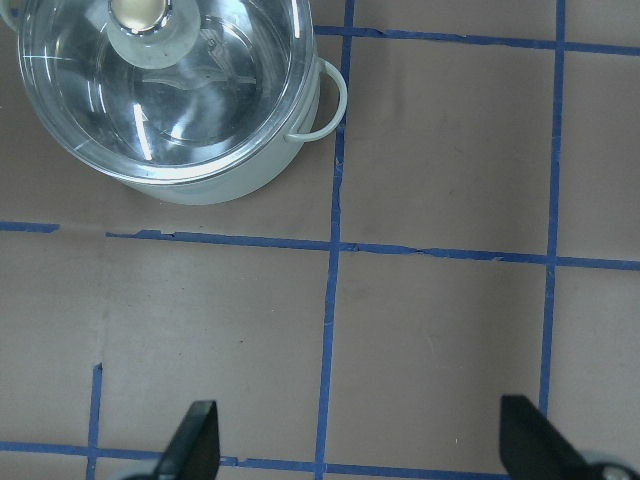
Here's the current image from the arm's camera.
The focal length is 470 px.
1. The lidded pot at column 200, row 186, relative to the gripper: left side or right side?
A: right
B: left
B
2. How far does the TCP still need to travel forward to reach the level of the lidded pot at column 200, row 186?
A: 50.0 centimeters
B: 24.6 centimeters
B
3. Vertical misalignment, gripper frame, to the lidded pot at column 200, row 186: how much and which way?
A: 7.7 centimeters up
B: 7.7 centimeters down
A
